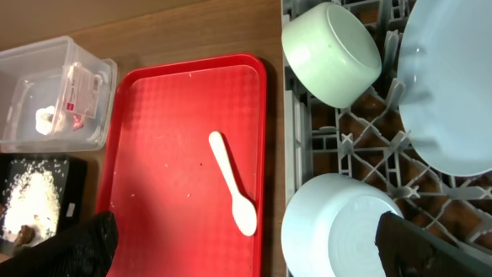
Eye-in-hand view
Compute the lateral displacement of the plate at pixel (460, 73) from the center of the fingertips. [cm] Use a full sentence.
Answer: In the left-right direction, the plate at pixel (460, 73) is displaced from the claw by 19.4 cm right.
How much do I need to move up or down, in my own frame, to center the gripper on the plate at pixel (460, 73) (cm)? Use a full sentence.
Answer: In the end effector frame, the vertical misalignment between the approach axis and the plate at pixel (460, 73) is 1.1 cm up.
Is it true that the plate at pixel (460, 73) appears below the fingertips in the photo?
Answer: No.
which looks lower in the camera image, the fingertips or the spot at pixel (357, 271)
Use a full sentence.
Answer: The spot at pixel (357, 271) is lower in the camera image.
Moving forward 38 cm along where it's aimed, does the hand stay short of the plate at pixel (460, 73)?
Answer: no
